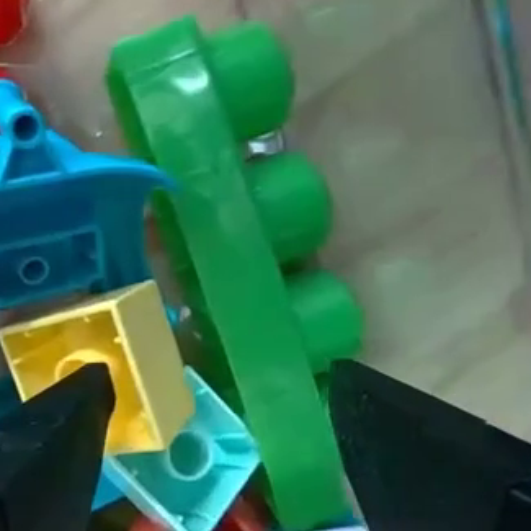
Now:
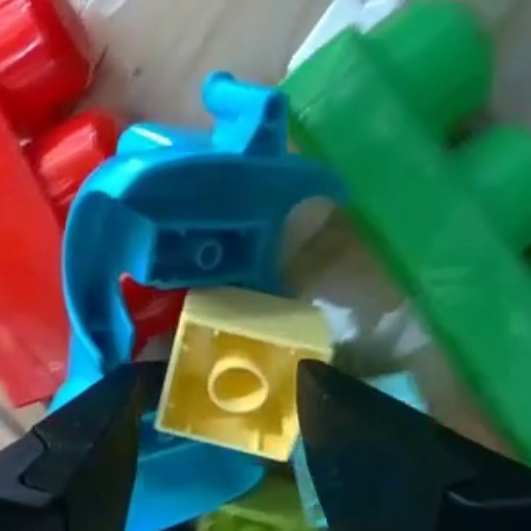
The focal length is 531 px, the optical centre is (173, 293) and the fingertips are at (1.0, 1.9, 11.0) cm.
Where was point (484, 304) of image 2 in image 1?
[254, 316]
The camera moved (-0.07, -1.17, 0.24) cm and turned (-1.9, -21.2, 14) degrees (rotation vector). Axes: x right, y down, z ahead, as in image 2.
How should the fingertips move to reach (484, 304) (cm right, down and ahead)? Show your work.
Match in image 1: (254, 316)
Lens distortion: small
Corrected for the turn = (254, 316) rotated by (1.9, 21.2, -14) degrees = (477, 251)
Parallax in y = 251 - 304 = -53 px
Pixels from centre = 251 - 293 = -42 px
Depth = (focal length · move down - pixels from centre · move ahead) / parallax = (531 · (-1.17) - (-42) · 0.24) / (-53) = (-621.27 - (-10.08)) / (-53) = -611.19 / (-53) = 11.5 cm
Right of the camera = (x - centre x) · depth / focal length = (484 - 173) · 11.5 / 531 = 6.7 cm
Down from the camera = (y - centre y) · depth / focal length = (304 - 293) · 11.5 / 531 = 0.2 cm
From the fingertips = (right, down, depth) - fingertips = (6.7, 0.2, 11.5) - (1.0, 1.9, 11.0) = (5.7, -1.7, 0.5) cm
Would the fingertips close on that exact spot? no
